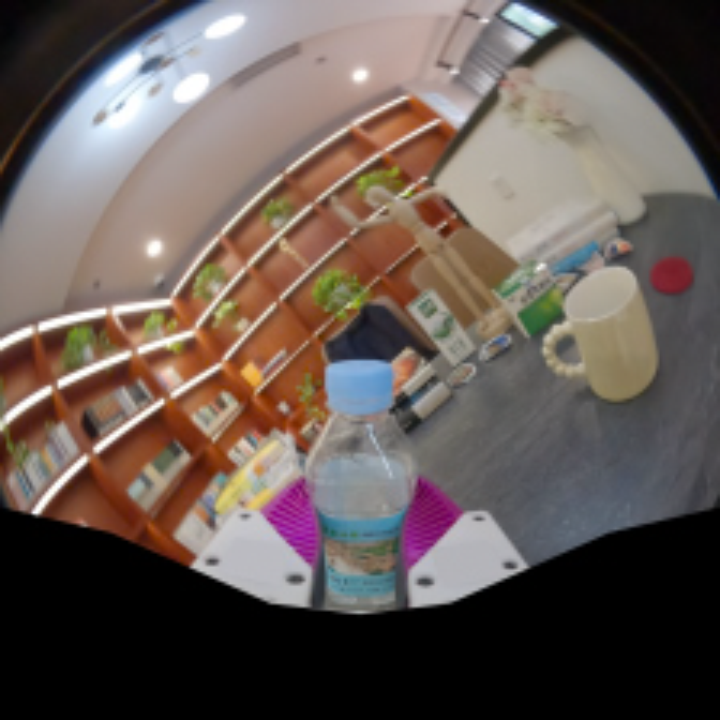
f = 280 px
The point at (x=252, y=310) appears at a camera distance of 241 centimeters.
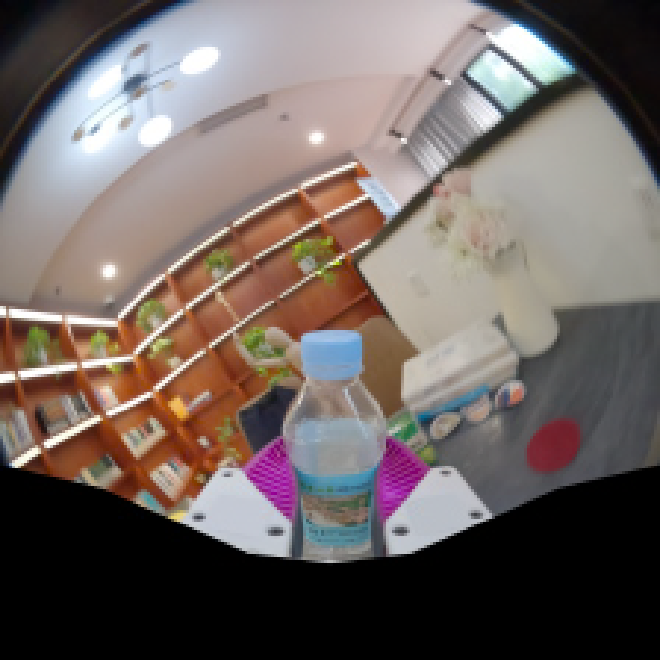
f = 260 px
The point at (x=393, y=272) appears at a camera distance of 104 centimeters.
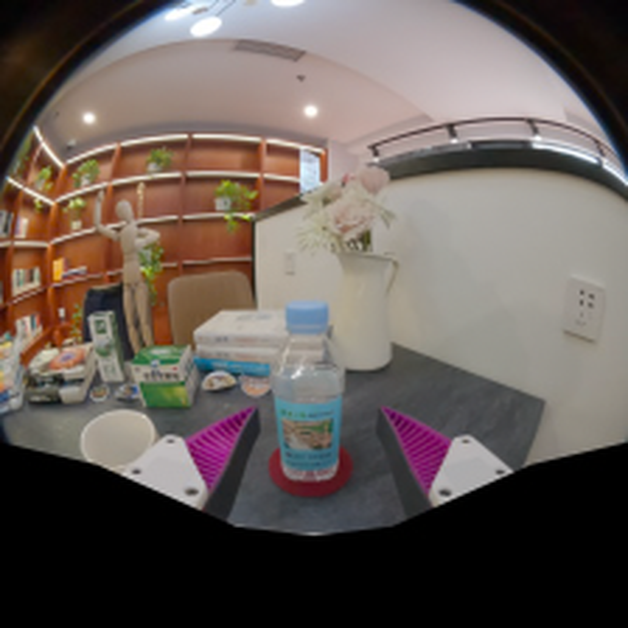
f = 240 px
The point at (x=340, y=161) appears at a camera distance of 239 centimeters.
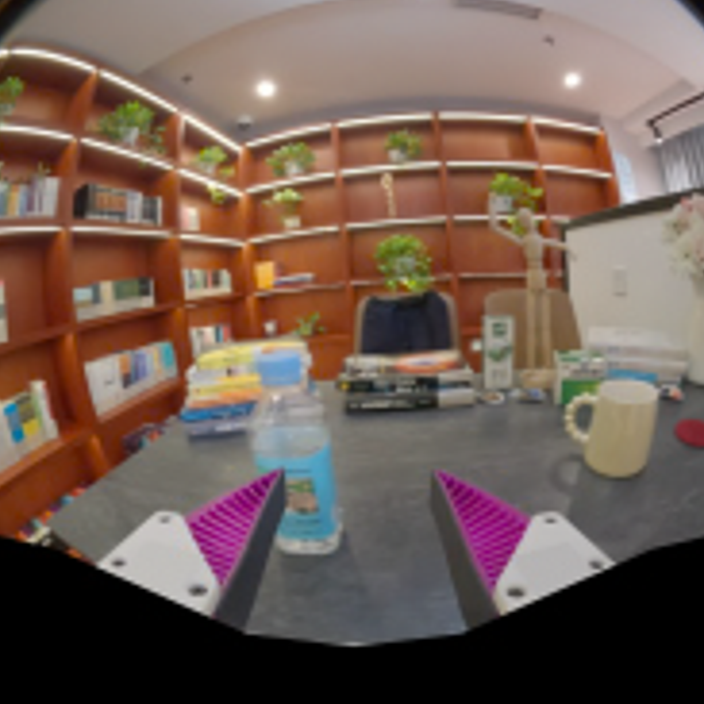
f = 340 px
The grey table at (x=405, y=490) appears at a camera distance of 29 centimeters.
